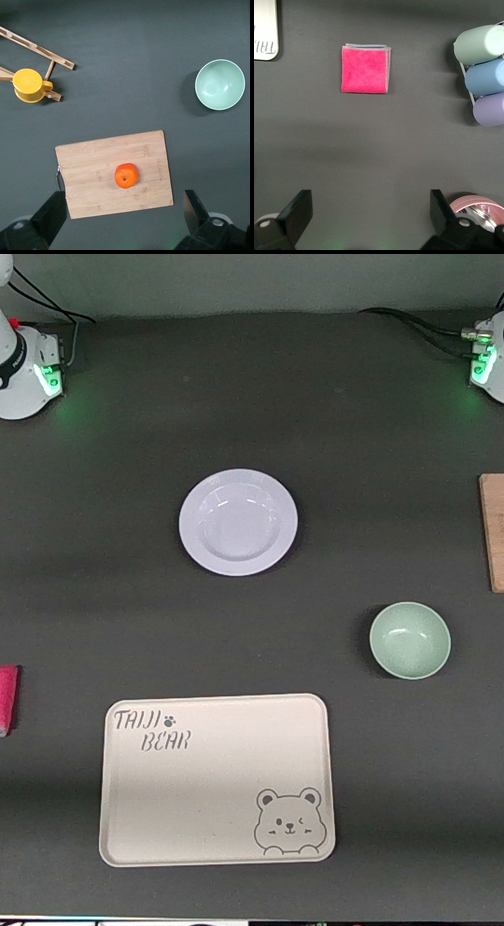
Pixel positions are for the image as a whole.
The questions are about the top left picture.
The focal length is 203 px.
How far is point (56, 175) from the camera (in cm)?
63.3
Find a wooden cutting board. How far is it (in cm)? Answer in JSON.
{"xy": [96, 172], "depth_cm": 62.1}
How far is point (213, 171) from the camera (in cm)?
62.6
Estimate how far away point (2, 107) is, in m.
0.61
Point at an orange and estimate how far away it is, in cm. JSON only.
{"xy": [126, 176], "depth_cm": 56.2}
